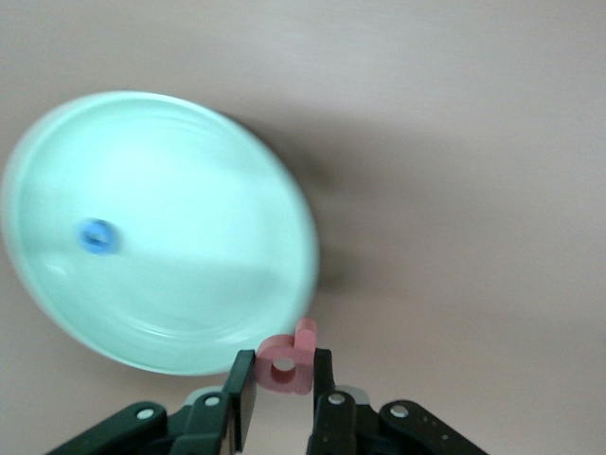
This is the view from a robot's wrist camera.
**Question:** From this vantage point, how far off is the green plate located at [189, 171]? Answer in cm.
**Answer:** 24.1

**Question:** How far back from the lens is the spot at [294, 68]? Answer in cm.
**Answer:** 21.9

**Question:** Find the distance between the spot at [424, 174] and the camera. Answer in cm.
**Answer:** 23.7

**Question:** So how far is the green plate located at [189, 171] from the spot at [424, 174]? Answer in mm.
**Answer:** 153

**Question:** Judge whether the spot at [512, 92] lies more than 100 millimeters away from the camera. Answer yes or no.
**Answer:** Yes.

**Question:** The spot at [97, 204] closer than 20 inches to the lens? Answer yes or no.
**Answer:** Yes.

